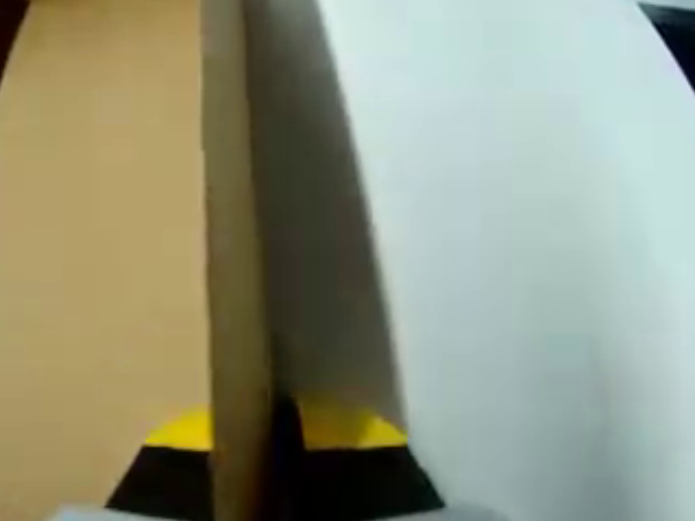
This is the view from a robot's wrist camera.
- how far away is pixel (491, 400) from the camera in this shot
(in m) Use a full sentence.
- Pixel (491, 400) appears at a camera distance of 0.131 m.
- i need the depth for pixel (72, 264)
(in m) Use a full sentence.
- From the viewpoint of this photo, pixel (72, 264) is 0.140 m away.
- Next, the distance between pixel (153, 463) and pixel (537, 88). (in m) Use a full sentence.
- The actual distance between pixel (153, 463) and pixel (537, 88) is close to 0.180 m.
- Depth difference? pixel (537, 88) vs. pixel (232, 426). (in m) Use a full sentence.
- Pixel (537, 88) is more remote from the camera than pixel (232, 426) by 0.093 m.
- How far does the camera sit from pixel (27, 480), in m? Use a full sentence.
- Seen from the camera, pixel (27, 480) lies at a depth of 0.116 m.
- From where this photo was taken, how far away is pixel (5, 219), in m? Use a full sentence.
- From the viewpoint of this photo, pixel (5, 219) is 0.145 m away.
